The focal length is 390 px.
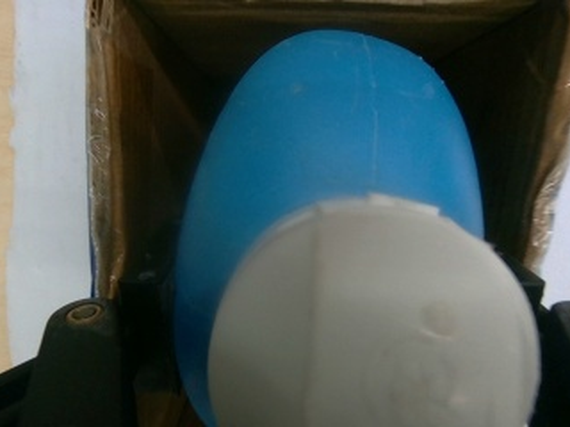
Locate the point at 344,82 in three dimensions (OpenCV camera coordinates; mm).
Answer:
(13, -28, 84)

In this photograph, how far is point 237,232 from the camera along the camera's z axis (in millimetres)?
76

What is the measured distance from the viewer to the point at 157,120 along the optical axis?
0.108 metres

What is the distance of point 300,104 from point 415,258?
1.57 inches

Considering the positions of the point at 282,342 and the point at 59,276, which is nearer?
the point at 282,342

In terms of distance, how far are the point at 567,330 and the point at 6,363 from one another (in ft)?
1.127

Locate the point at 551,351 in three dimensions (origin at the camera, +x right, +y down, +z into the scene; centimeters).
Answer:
(5.1, 2.7, 7.6)

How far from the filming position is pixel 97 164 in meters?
0.081

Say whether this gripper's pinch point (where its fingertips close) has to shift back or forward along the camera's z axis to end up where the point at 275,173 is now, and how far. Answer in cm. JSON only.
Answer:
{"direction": "back", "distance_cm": 3.8}

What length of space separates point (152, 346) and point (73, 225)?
0.654 feet

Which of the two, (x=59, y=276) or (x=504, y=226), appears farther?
(x=59, y=276)

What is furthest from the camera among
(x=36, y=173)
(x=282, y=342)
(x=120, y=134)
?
(x=36, y=173)

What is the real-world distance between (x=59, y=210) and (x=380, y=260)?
24.9 centimetres

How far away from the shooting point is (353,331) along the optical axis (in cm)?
5.9

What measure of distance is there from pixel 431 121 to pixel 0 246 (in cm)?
30.0

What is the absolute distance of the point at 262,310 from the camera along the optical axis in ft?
0.211

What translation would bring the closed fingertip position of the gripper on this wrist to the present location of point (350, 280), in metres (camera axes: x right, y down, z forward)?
(0.004, 0.003, -0.051)

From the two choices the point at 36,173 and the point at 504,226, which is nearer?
the point at 504,226

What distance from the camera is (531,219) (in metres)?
0.084

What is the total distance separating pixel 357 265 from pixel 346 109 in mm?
35

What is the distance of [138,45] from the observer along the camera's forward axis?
8.9 cm

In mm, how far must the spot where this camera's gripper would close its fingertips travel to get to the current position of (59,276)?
217

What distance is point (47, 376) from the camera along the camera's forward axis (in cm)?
6.3

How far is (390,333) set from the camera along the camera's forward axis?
0.058m

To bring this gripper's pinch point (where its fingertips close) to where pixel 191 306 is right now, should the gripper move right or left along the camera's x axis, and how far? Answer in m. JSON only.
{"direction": "left", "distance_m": 0.026}

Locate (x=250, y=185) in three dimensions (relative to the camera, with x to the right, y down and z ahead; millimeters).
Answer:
(-7, -6, 78)

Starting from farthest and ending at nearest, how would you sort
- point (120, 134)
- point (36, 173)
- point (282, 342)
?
point (36, 173) > point (120, 134) > point (282, 342)
